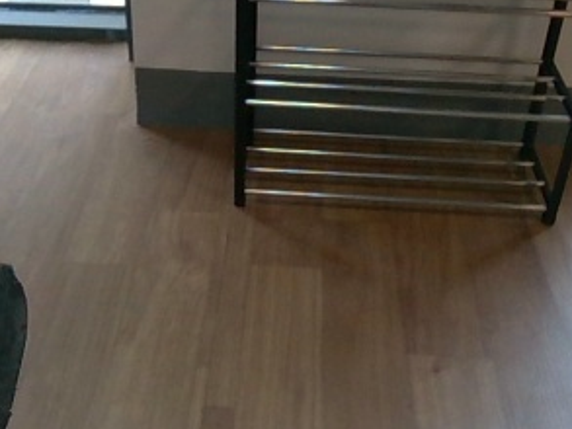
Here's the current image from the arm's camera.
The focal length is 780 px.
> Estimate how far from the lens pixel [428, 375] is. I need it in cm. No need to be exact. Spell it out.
eighty-nine centimetres
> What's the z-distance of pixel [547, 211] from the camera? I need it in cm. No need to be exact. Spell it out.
one hundred eight centimetres
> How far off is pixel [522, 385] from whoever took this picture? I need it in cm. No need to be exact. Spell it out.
eighty-eight centimetres
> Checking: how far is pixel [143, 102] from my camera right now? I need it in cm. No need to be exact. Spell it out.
one hundred twenty-six centimetres
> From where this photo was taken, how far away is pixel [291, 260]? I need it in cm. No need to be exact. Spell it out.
one hundred one centimetres
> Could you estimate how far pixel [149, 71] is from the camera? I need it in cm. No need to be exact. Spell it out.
one hundred twenty-three centimetres
